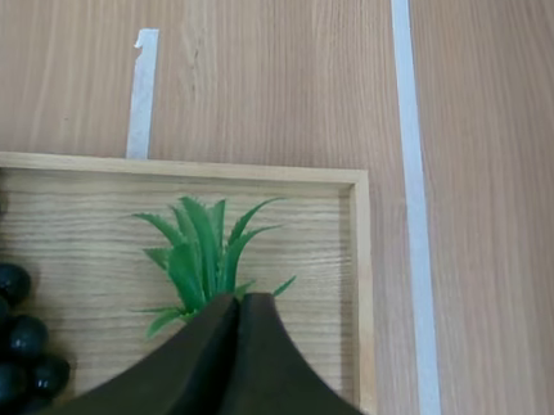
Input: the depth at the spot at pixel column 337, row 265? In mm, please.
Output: 277 mm
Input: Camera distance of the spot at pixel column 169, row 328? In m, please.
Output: 0.26 m
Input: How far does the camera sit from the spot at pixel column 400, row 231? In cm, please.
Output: 29 cm
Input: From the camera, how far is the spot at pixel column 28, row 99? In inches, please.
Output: 12 in
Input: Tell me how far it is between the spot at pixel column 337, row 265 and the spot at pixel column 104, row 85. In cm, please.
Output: 17 cm
